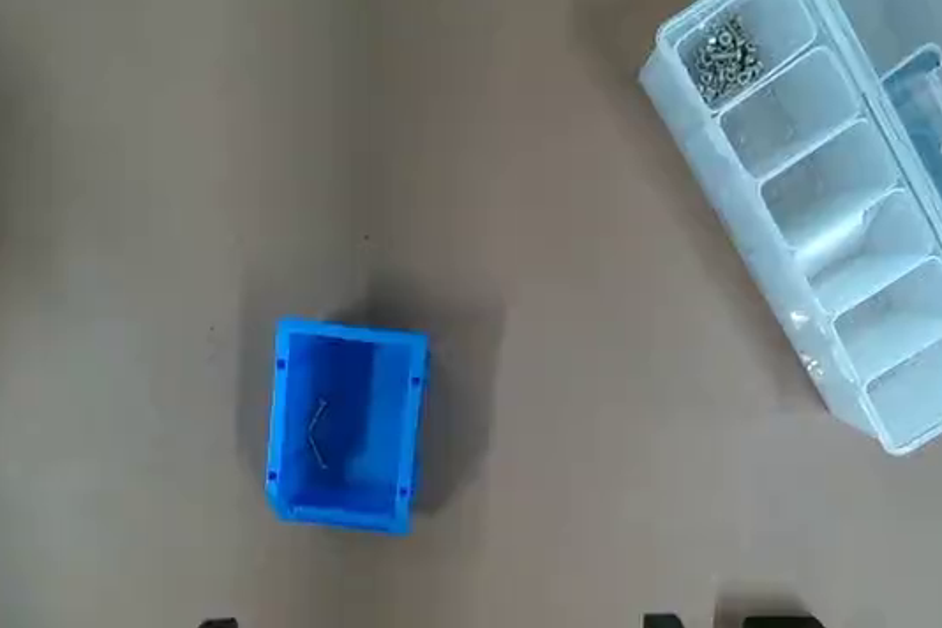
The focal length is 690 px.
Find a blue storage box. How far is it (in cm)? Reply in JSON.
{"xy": [348, 390], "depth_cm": 59.5}
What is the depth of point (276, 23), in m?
0.547
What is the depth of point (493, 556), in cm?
62.2
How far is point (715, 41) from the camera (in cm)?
53.0
